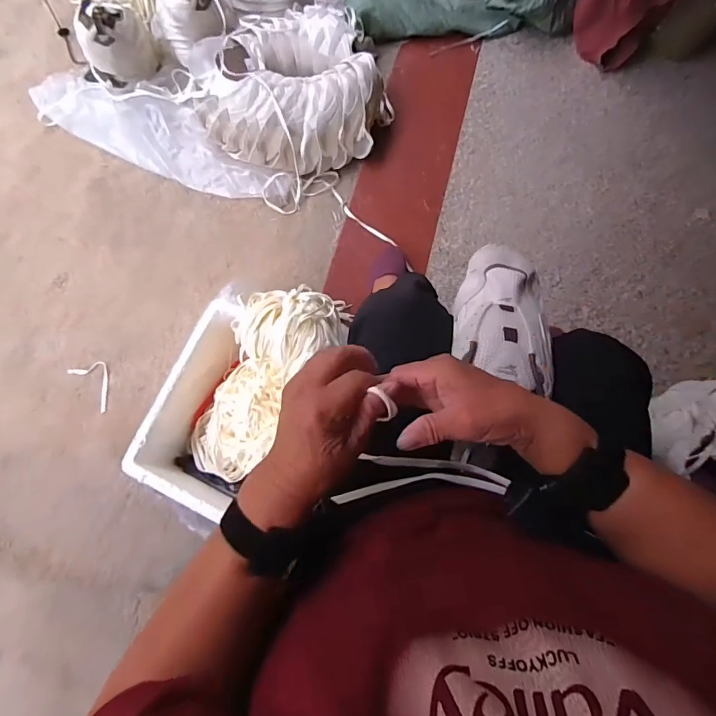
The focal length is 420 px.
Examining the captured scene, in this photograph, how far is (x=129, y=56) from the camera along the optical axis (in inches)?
40.87

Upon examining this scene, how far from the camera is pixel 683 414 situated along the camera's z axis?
0.634 metres

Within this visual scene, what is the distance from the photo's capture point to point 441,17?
1044 mm

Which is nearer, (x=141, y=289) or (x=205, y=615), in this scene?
(x=205, y=615)

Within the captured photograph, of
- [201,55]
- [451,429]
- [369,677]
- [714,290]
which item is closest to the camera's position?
[369,677]

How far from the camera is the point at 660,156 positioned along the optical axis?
0.981 m

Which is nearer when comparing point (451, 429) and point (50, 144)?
point (451, 429)

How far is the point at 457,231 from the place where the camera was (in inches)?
37.97

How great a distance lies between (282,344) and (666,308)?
0.841 meters

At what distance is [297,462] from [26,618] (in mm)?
955

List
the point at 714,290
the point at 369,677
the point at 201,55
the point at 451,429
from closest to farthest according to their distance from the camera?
the point at 369,677, the point at 451,429, the point at 714,290, the point at 201,55

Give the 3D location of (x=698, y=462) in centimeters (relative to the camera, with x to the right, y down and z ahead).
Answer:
(50.3, 15.0, 60.6)

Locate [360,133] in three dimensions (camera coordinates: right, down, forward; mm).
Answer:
(9, -527, 954)

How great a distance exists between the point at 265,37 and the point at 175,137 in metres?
0.335

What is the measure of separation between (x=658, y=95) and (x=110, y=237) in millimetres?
1446

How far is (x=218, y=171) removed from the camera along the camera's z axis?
3.403ft

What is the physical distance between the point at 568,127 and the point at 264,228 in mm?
805

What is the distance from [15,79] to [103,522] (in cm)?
126.4

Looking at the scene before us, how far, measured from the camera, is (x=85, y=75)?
1.176 m

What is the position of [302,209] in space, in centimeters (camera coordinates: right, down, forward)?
(-13.0, -36.3, 100.8)

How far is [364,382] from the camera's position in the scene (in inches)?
12.94

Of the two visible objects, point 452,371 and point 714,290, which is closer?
point 452,371

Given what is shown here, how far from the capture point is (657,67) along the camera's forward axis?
101.7 cm
